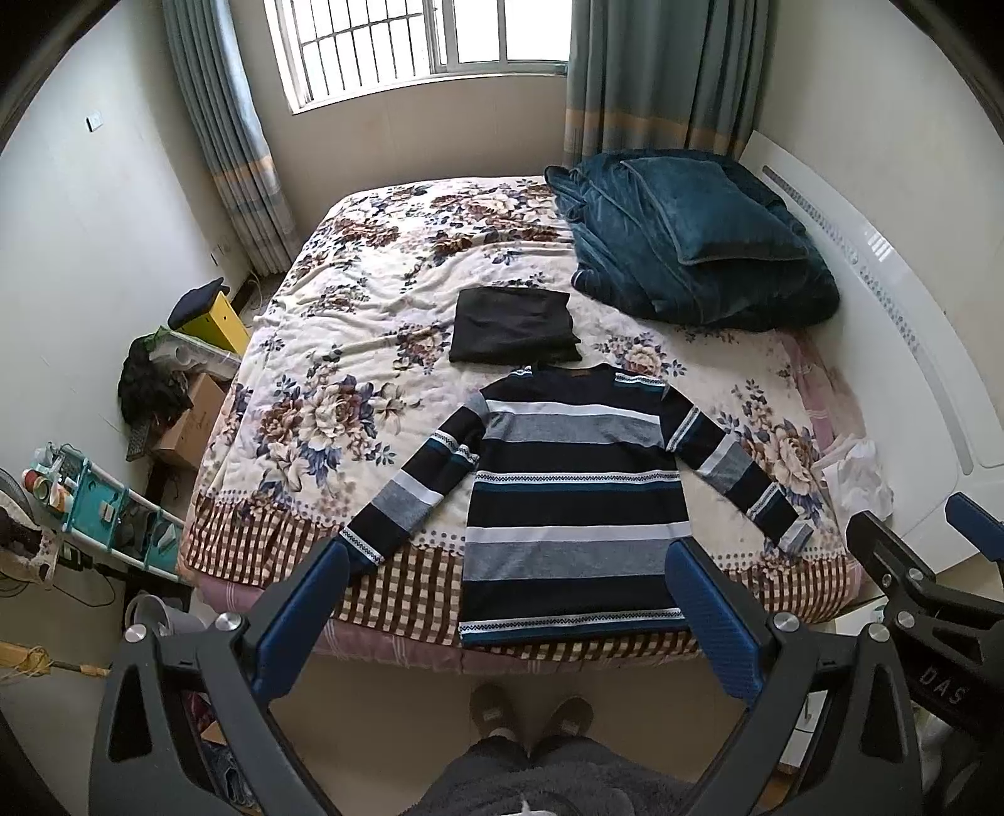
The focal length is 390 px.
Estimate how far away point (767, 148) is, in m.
1.283
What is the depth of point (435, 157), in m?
1.609
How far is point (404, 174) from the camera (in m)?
1.678
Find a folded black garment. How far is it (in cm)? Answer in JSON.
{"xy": [511, 327], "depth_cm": 111.7}
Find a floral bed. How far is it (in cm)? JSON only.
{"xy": [351, 351], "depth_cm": 111.3}
